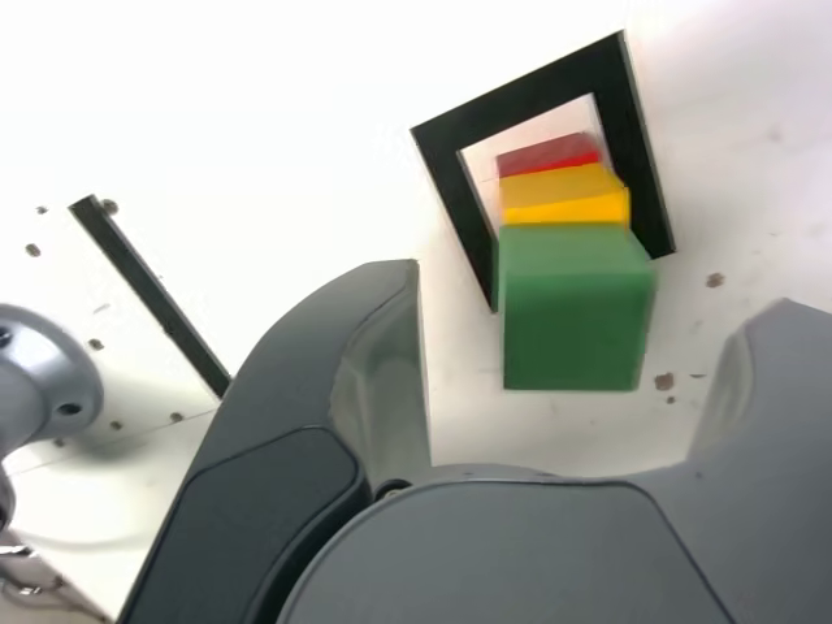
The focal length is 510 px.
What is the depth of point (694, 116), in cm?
22.0
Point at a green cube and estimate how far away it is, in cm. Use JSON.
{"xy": [576, 282], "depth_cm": 13.1}
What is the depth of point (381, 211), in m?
0.26
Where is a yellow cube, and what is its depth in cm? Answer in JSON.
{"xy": [588, 194], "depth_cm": 16.8}
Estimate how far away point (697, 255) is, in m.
0.25
